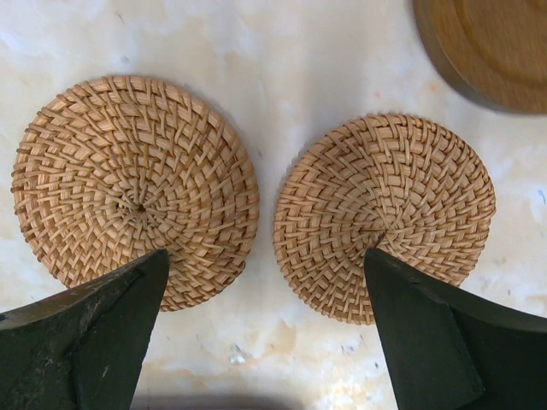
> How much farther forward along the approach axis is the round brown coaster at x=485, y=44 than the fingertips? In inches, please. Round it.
2 in
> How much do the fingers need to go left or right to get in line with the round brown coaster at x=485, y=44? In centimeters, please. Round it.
Right: 8 cm
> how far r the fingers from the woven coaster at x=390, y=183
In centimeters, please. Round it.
6 cm
